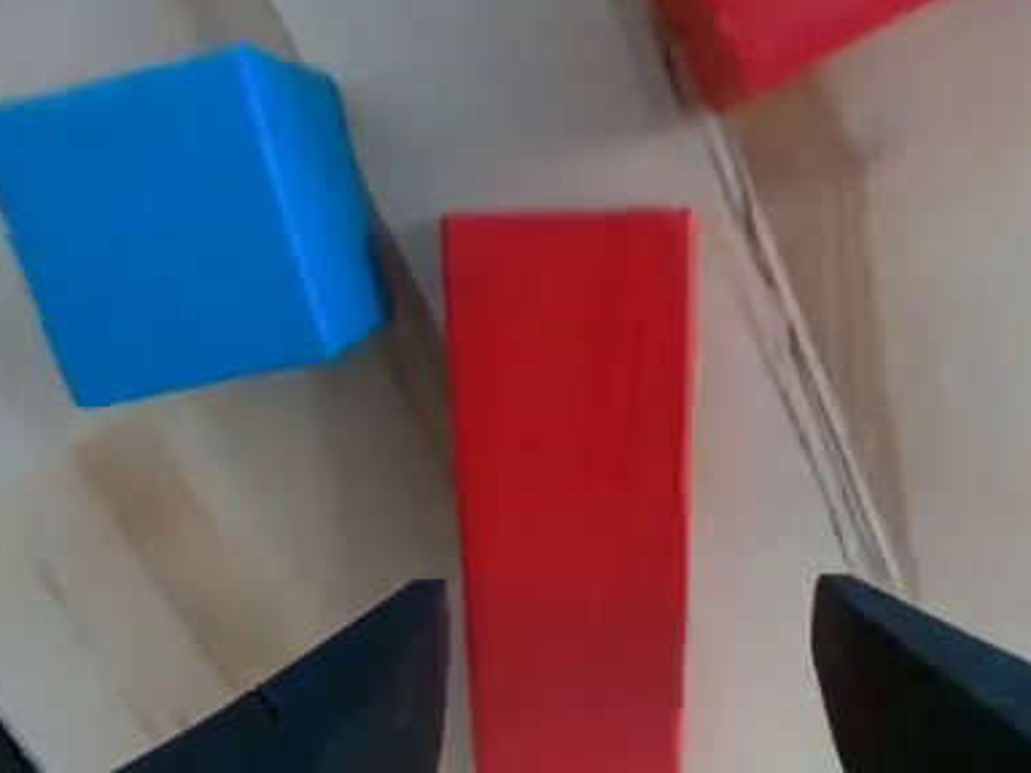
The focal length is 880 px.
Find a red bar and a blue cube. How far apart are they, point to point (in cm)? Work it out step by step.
Red bar: pixel (569, 515), depth ~ 10.8 cm
Blue cube: pixel (176, 219), depth ~ 8.5 cm
Gap in the image plane ~ 4.9 cm
Depth gap = 10.8 - 8.5 = 2.3 cm
Total distance = sqrt(gap in the image plane**2 + depth gap**2) = sqrt(4.9**2 + 2.3**2) = 5.4 cm
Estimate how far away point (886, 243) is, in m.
0.111
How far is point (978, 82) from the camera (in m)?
0.105
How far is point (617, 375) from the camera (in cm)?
10.2
